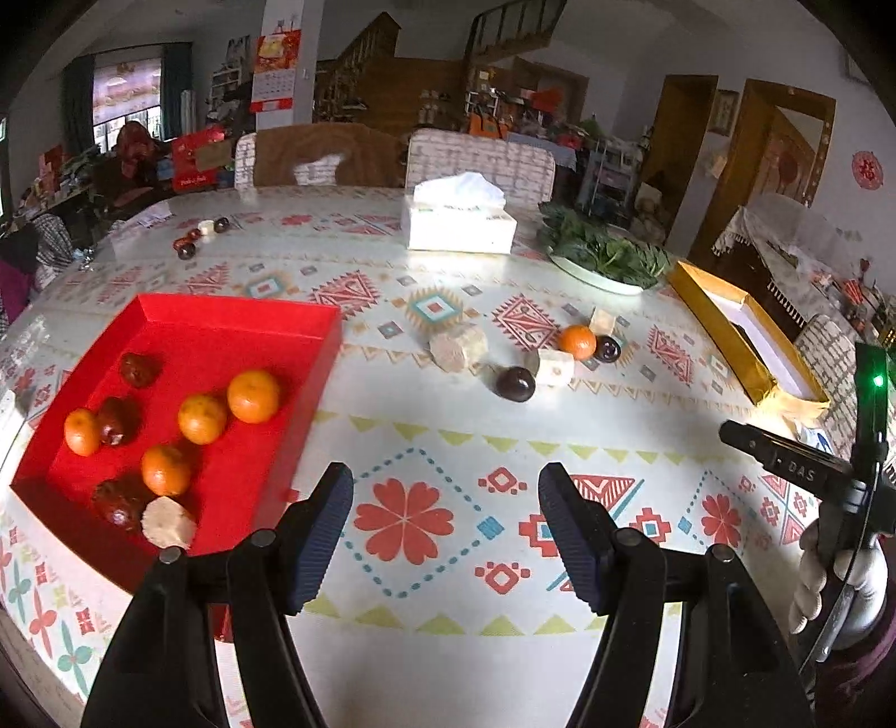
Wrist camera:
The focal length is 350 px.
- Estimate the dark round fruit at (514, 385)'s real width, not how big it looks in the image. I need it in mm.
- About 28 mm
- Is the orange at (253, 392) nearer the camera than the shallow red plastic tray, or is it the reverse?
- The orange
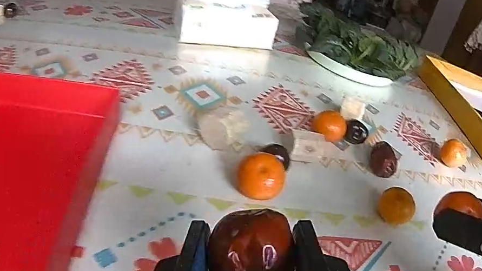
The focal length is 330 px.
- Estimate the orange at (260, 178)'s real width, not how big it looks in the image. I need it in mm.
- About 36 mm
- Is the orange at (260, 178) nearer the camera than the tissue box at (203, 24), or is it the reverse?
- The orange
